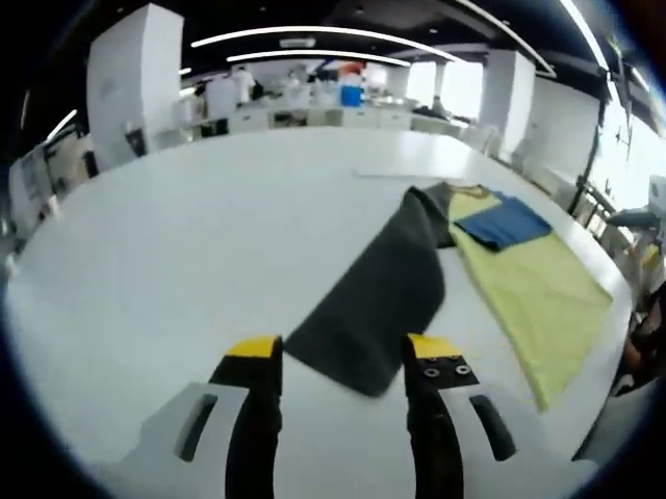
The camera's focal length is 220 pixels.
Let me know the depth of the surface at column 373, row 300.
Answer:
It's 19.9 cm away.
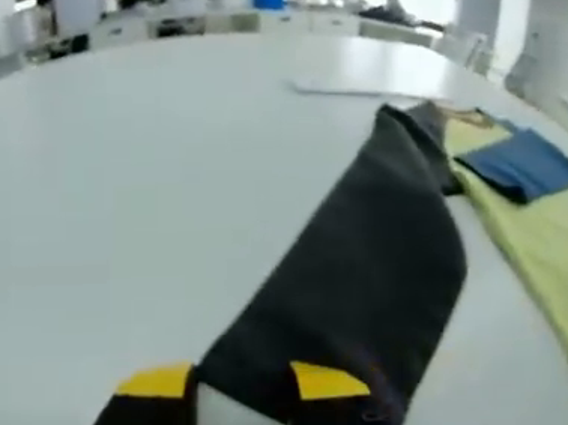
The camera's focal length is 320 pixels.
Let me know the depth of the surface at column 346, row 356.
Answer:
It's 12.4 cm away.
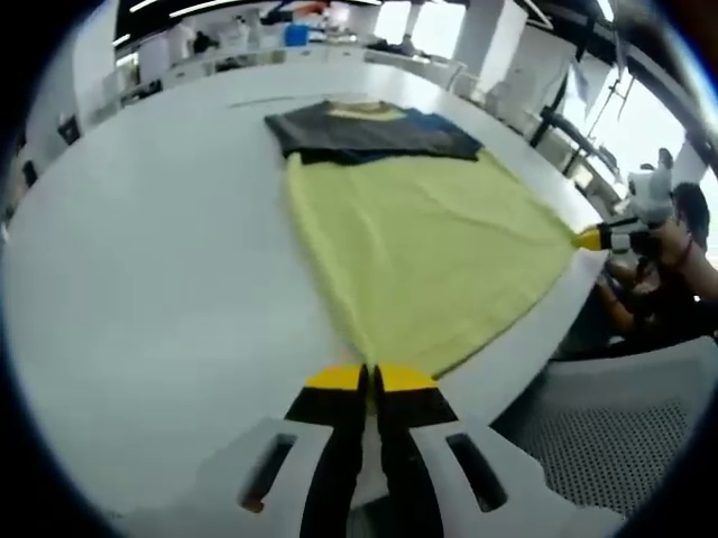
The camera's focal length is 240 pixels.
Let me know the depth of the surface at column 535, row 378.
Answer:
It's 14.2 cm away.
